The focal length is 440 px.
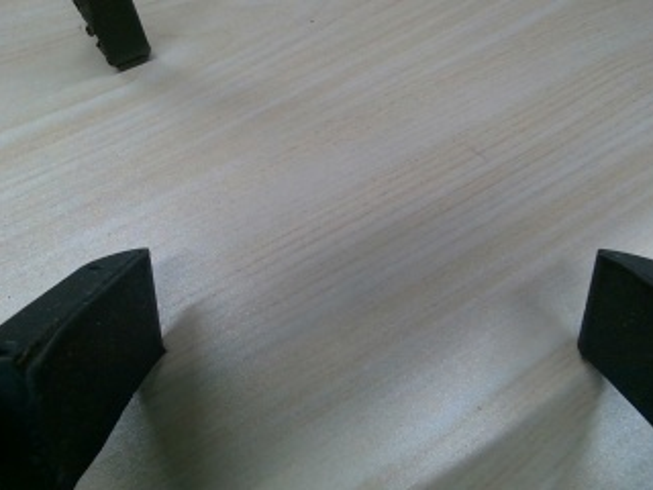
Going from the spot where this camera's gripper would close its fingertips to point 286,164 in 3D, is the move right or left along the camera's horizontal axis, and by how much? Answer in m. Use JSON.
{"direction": "left", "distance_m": 0.021}

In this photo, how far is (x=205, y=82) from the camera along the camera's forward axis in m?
0.134

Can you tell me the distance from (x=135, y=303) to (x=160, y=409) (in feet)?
0.095

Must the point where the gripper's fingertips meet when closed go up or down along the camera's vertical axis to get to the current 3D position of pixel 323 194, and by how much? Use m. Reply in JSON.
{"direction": "up", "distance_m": 0.021}

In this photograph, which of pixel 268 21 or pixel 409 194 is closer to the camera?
pixel 409 194

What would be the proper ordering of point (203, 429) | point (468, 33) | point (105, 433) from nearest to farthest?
point (105, 433), point (203, 429), point (468, 33)

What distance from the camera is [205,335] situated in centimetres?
10.1

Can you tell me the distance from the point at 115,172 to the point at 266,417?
0.076 m

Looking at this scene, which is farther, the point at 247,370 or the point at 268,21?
the point at 268,21

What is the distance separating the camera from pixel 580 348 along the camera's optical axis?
98 mm

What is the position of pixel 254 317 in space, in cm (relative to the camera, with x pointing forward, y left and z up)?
(10.2, 1.7, -1.7)

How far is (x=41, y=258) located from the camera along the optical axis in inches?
4.30

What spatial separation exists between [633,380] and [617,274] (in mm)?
18

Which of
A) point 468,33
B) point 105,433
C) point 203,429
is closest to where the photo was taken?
point 105,433

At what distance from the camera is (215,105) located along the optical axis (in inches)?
5.11

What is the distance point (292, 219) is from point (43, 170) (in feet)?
0.230

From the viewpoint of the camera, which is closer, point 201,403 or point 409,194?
point 201,403

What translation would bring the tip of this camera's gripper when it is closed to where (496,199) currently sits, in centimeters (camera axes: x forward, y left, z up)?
(0.2, -3.4, 2.0)

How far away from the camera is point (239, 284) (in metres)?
0.106

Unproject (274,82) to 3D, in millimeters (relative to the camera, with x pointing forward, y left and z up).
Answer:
(133, 16, 49)

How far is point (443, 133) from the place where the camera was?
0.125m

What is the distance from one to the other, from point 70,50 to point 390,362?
13.6 cm

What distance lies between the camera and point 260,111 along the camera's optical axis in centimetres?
12.9

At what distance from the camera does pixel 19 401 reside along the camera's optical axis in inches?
2.19

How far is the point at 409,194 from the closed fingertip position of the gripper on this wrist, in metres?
0.024

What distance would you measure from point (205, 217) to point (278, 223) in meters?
0.019

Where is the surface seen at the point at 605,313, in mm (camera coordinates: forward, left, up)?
(77, -49, -12)
